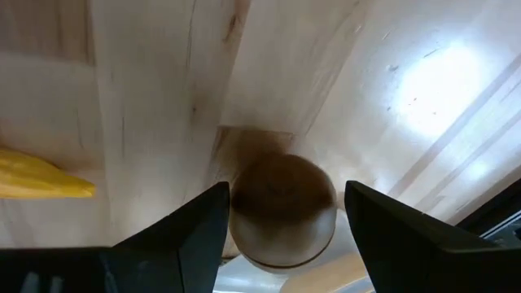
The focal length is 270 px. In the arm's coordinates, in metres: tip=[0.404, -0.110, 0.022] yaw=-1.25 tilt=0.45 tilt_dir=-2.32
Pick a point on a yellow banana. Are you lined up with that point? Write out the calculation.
Yellow banana: at (33, 179)
Spot straight below the gripper: (290, 192)
Gap right in the image ≈ -0.093 m
Gap up in the image ≈ 0.016 m
Image right, in the arm's axes = (cos(yaw), sin(yaw)) = (cos(-1.25), sin(-1.25)) = (0.315, -0.949)
Image up, in the arm's axes = (-sin(yaw), cos(yaw)) = (0.949, 0.315)
Move = gap right · image right + gap up · image up = -0.093 · (0.315, -0.949) + 0.016 · (0.949, 0.315) = (-0.014, 0.093) m
Goal = tip + move = (0.404, -0.110) + (-0.014, 0.093) = (0.390, -0.017) m
Distance to move = √((-0.014)² + 0.093²) = 0.094 m
Lined up (within 0.02 m)? 0.094 ≥ 0.02, so no
